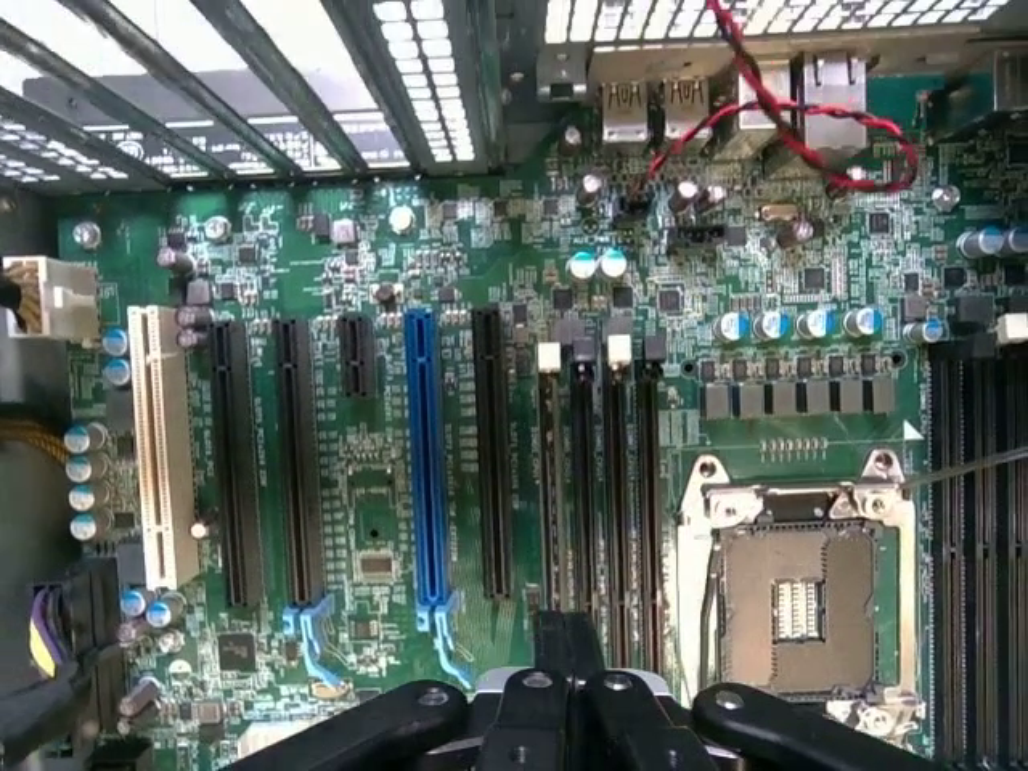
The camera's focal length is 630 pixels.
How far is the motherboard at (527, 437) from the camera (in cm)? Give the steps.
Actual size ≈ 27.8 cm
Opposite edges: (76, 447), (961, 429)
Size in the image = √((961 − 76)² + (447 − 429)²) = 885 px
Depth = focal length × actual size / size in the image = 630 × 27.8 / 885 = 19.8 cm
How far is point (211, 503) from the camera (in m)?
0.204
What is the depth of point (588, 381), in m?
0.194
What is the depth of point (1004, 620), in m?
0.203
